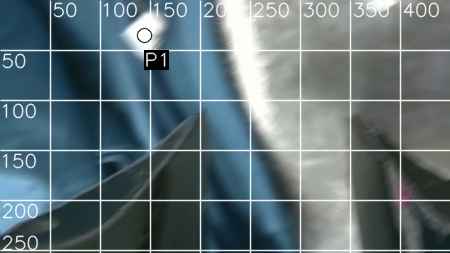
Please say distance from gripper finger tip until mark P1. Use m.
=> Estimated at 0.058 metres.
